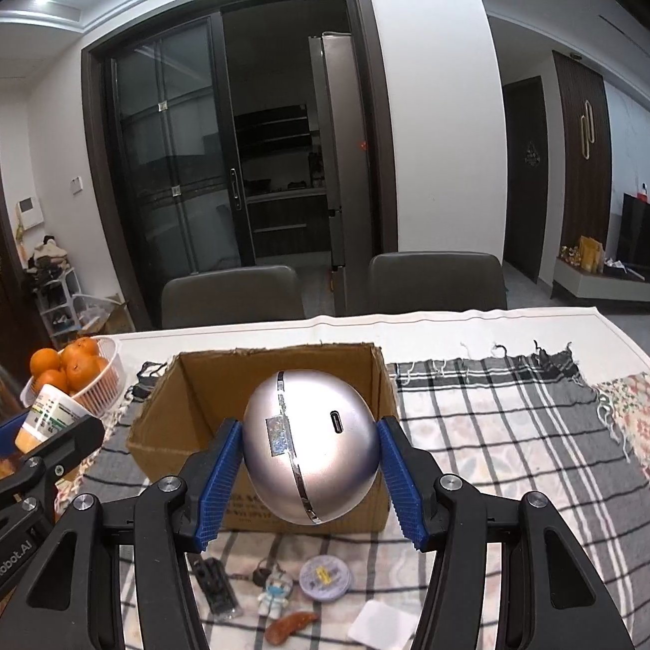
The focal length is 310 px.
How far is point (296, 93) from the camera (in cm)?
247.9
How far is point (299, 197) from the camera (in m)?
3.06
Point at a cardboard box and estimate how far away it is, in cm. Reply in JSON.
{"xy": [204, 389], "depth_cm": 36.7}
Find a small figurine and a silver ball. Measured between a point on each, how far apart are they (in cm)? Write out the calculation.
Small figurine: pixel (274, 601), depth ≈ 21.4 cm
Silver ball: pixel (313, 461), depth ≈ 9.5 cm
Gap across the image ≈ 20.5 cm
Depth gap = 21.4 − 9.5 = 11.9 cm
Straight-line distance = √(gap across the image² + depth gap²) = √(20.5² + 11.9²) = 23.7 cm
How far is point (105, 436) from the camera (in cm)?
43.3
